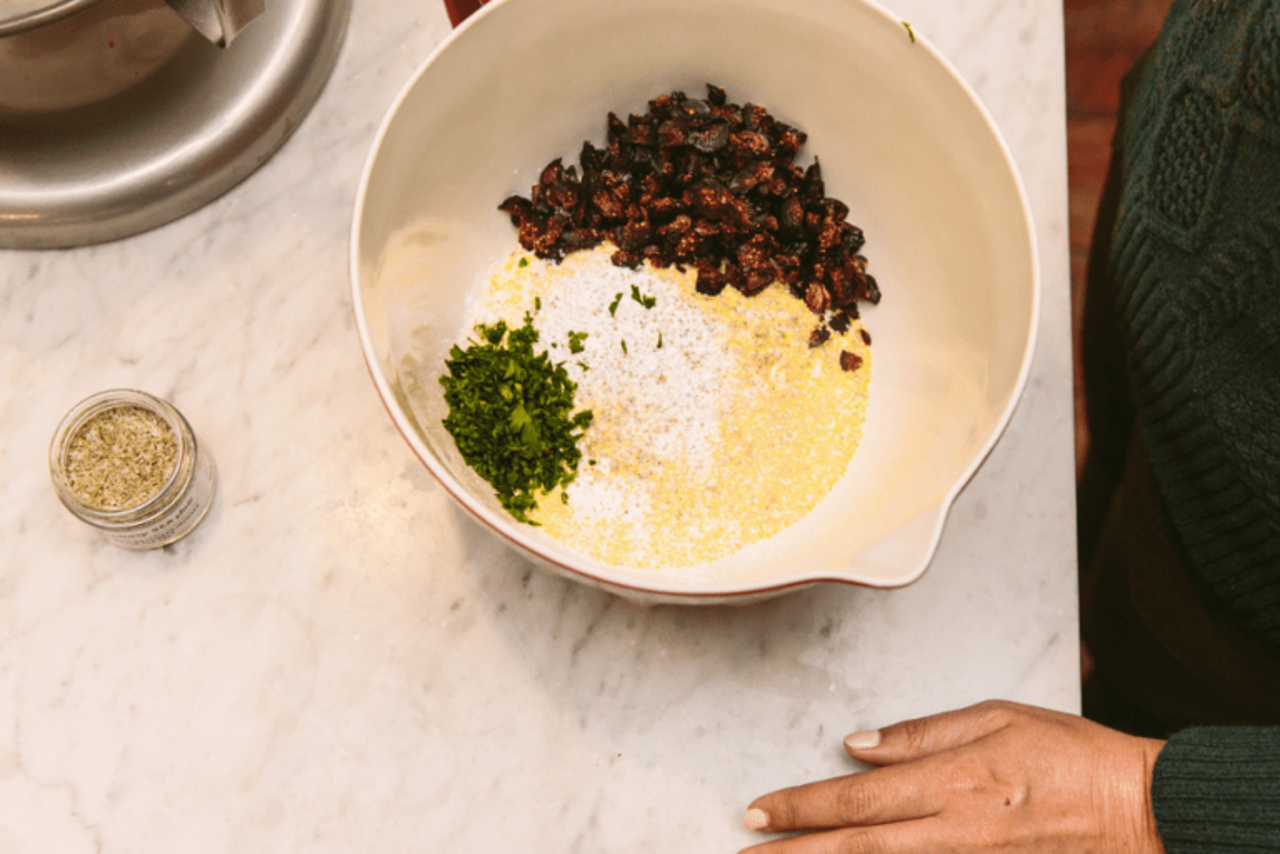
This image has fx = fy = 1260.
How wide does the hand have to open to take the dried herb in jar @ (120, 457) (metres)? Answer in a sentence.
I'd estimate 0.043 meters.
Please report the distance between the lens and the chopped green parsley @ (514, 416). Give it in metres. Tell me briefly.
0.471 meters from the camera.
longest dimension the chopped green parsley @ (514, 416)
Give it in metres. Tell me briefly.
0.078 meters end to end.
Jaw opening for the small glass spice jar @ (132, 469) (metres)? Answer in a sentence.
I'd put it at 0.053 meters.
